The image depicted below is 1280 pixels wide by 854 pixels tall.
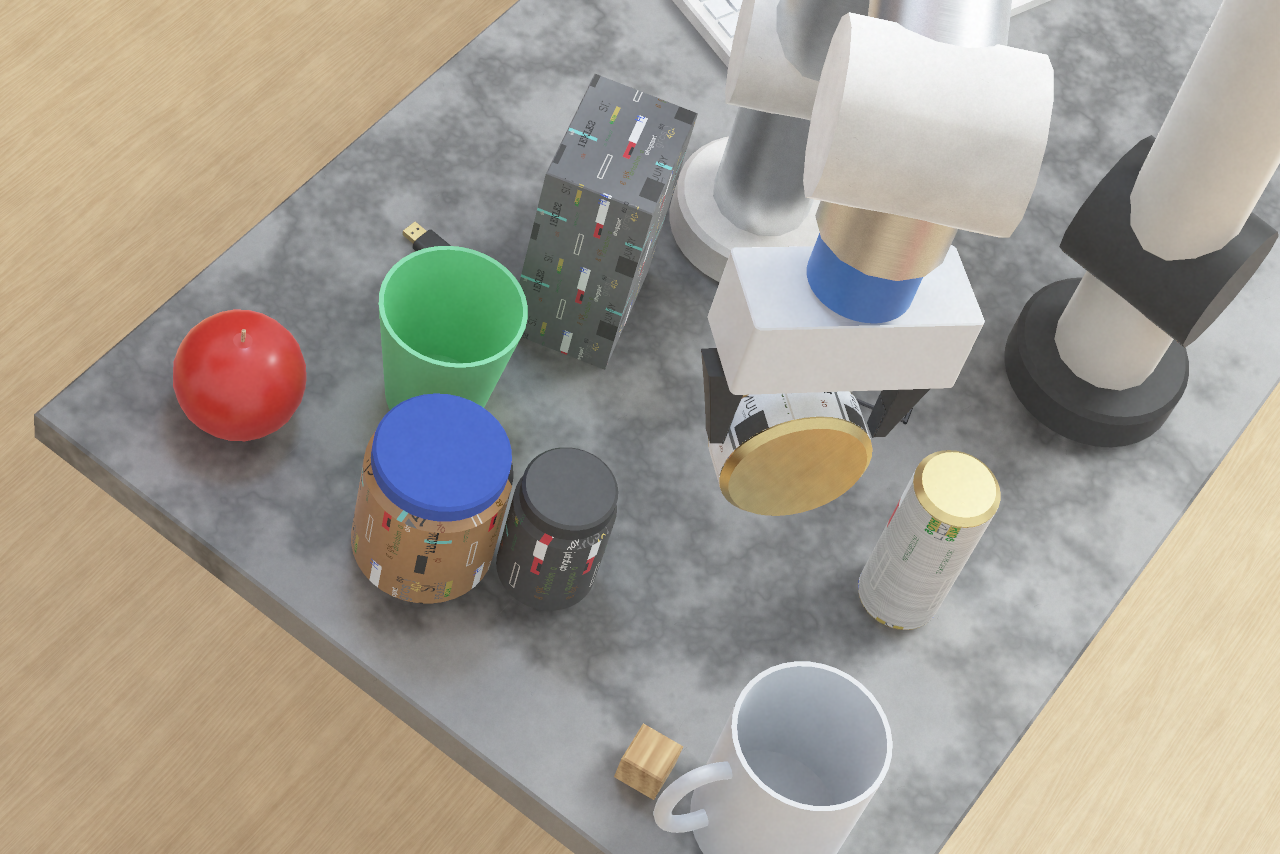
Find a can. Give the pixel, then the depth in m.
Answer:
(928, 539), 1.423 m

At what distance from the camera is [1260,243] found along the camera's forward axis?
1.481 m

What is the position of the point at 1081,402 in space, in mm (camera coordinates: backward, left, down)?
(-1594, -291, -16)

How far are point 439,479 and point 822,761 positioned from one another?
0.926ft

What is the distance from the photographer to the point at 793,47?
1460mm

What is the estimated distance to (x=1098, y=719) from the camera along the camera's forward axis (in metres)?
2.357

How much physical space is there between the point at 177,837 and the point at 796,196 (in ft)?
2.921

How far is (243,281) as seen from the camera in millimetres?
1565

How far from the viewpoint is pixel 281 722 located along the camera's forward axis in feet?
7.195

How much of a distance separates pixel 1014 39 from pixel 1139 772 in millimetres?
834

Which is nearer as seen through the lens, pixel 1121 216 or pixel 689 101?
pixel 1121 216

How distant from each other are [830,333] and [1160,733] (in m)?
1.289

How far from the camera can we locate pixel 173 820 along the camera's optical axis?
2122mm

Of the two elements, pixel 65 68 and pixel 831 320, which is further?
pixel 65 68

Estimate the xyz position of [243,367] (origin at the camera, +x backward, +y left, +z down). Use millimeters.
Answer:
(-1442, 237, -36)

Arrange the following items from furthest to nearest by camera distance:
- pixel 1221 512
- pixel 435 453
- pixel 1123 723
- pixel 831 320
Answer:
pixel 1221 512 > pixel 1123 723 > pixel 435 453 > pixel 831 320

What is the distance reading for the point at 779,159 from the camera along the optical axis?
1557 mm

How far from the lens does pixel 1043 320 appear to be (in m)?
1.627
